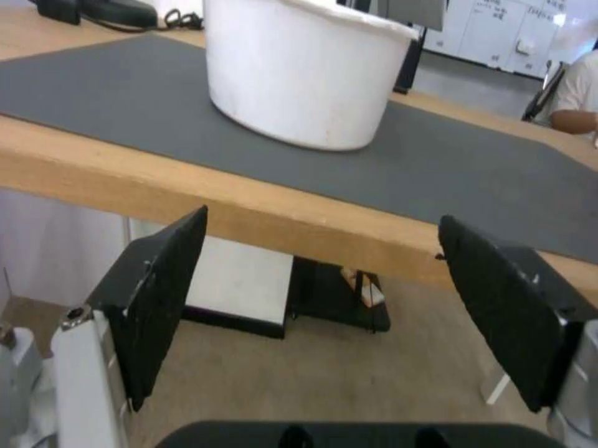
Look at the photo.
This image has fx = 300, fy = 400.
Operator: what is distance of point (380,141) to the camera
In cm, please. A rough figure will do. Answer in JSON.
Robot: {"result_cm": 36}
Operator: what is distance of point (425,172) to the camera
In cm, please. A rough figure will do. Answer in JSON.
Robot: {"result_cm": 32}
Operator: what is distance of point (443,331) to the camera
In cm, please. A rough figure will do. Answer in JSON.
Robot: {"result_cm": 137}
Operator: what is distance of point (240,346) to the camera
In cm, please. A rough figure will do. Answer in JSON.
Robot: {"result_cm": 109}
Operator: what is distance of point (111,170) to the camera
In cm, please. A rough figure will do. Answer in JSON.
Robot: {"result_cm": 20}
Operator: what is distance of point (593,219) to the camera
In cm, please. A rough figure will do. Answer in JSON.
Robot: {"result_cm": 32}
